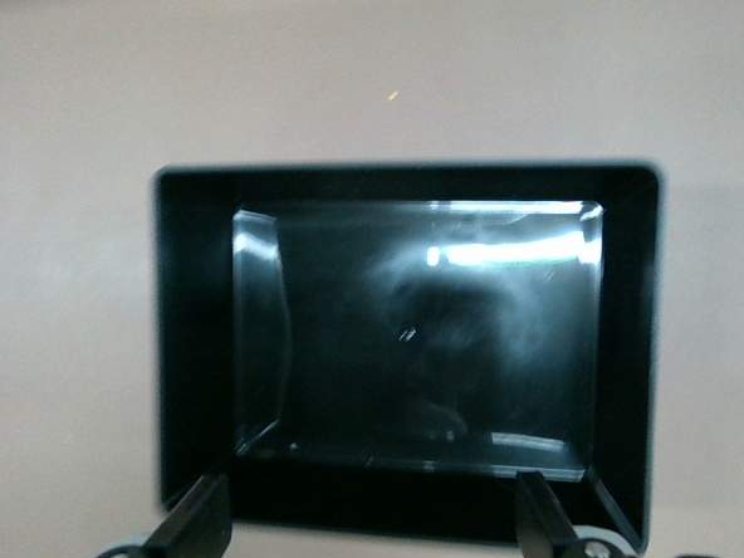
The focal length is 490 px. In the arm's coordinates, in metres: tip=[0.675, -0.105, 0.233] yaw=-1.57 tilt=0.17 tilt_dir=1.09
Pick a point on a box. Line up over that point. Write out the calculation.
Box: pixel (189, 327)
Where the gripper would land: (433, 365)
Error right in the picture ~ -0.181 m
Error up in the picture ~ 0.036 m
Picture right, in the arm's axes = (cos(yaw), sin(yaw)) = (cos(-1.57), sin(-1.57)) = (0.001, -1.000)
Picture up, in the arm's axes = (-sin(yaw), cos(yaw)) = (1.000, 0.001)
Move = error right * picture right + error up * picture up = -0.181 * (0.001, -1.000) + 0.036 * (1.000, 0.001) = (0.036, 0.181) m
New position = tip + move = (0.675, -0.105) + (0.036, 0.181) = (0.711, 0.076) m
Distance to move = sqrt(0.036**2 + 0.181**2) = 0.185 m
Lined up to begin with (within 0.02 m)? 0.185 >= 0.02, so no
